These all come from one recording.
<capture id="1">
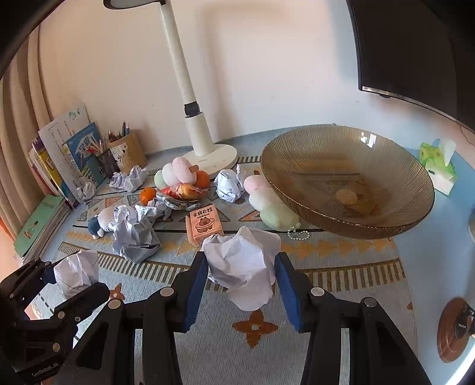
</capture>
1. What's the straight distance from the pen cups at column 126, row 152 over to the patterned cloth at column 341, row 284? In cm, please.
roughly 57.0 cm
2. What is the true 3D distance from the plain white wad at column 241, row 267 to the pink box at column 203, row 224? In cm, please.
roughly 15.2 cm
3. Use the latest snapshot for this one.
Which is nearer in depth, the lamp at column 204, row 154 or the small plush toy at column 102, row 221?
the small plush toy
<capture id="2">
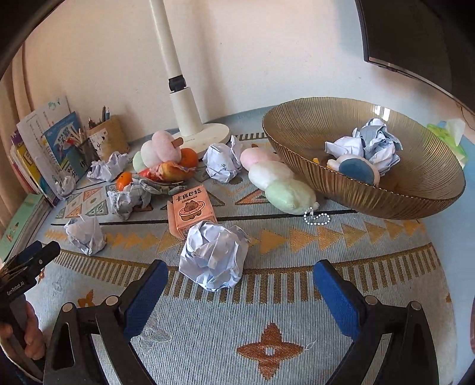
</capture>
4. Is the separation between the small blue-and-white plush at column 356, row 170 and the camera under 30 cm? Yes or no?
yes
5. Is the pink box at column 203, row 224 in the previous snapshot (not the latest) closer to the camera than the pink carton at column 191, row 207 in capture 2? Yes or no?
no
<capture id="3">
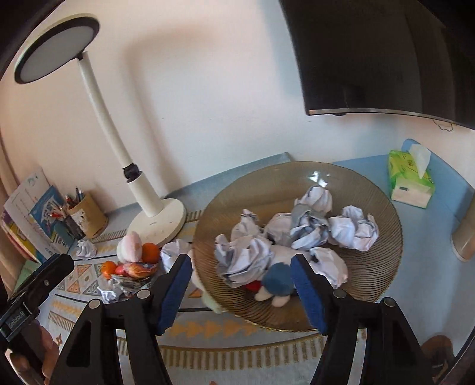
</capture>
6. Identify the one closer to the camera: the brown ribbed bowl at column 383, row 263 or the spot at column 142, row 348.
the spot at column 142, row 348
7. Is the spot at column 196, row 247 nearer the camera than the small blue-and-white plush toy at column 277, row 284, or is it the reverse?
the small blue-and-white plush toy at column 277, row 284
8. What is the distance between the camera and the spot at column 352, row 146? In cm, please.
roughly 38.4 cm
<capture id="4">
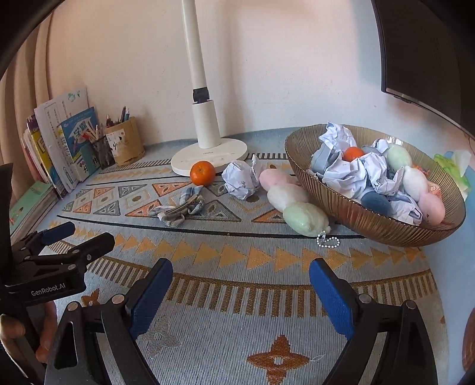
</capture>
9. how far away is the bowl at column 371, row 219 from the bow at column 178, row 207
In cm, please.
roughly 21.2 cm
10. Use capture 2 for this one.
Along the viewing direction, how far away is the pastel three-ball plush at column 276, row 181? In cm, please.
roughly 17.1 cm
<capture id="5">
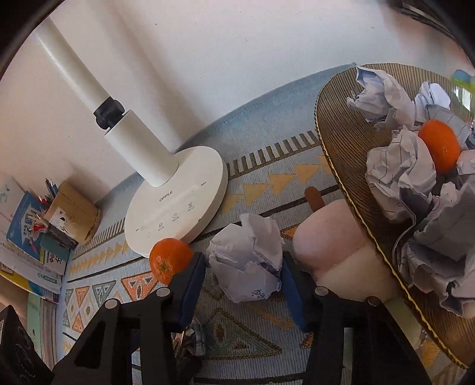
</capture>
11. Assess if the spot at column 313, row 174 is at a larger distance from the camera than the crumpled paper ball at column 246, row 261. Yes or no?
yes
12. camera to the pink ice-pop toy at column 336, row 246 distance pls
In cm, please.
roughly 8.7 cm
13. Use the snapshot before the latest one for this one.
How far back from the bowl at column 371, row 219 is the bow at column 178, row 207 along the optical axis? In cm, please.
roughly 11.7 cm
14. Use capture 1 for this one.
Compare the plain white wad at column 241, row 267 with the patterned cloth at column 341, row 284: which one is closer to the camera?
the plain white wad
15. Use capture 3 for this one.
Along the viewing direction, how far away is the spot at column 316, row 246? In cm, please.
roughly 21.8 cm
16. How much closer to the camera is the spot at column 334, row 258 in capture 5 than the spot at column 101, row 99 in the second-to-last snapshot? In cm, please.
28.9 cm
